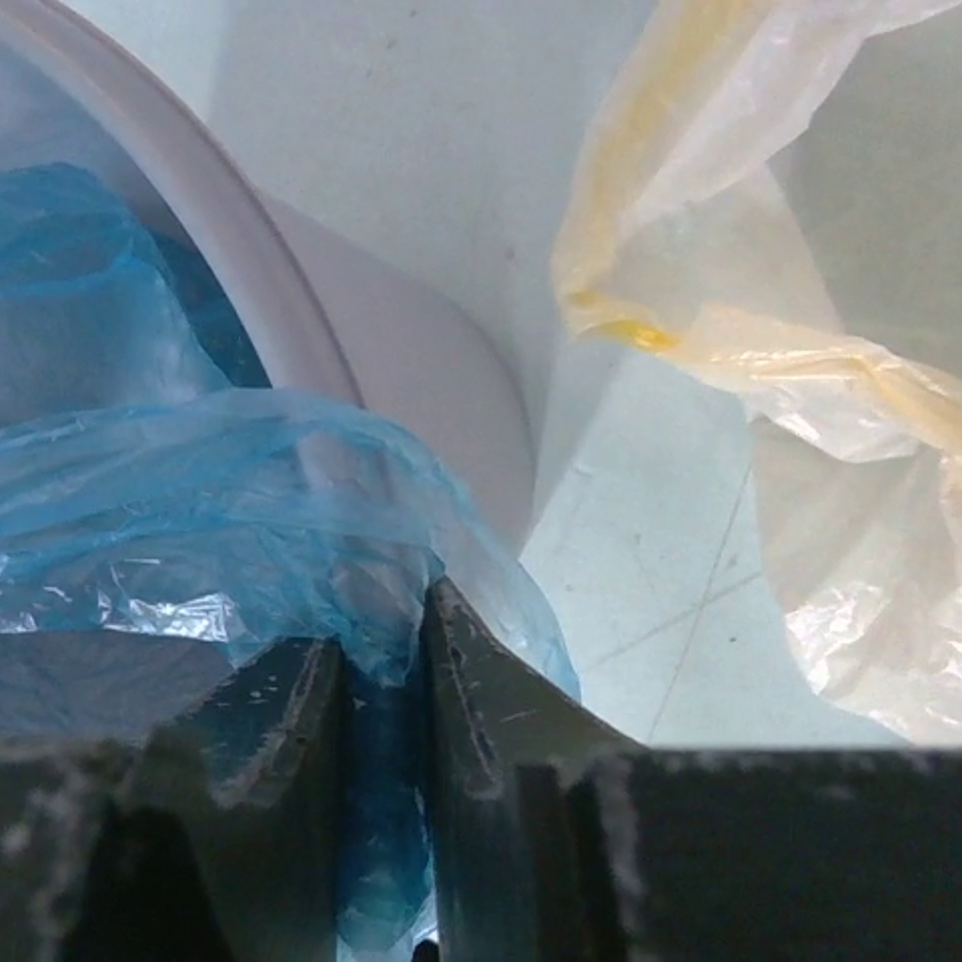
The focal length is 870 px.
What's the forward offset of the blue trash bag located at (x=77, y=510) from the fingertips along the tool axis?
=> 0.012 meters.
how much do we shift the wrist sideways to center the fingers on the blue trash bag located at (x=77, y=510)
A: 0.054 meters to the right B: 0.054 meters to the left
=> B
